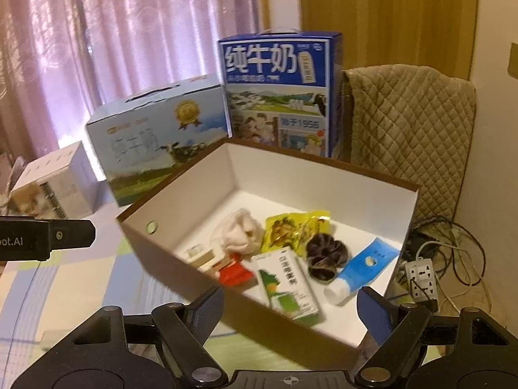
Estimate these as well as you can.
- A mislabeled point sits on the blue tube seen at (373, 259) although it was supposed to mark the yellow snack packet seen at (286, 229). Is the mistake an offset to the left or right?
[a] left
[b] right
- b
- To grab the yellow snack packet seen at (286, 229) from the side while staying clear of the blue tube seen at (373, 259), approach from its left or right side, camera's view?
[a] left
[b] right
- a
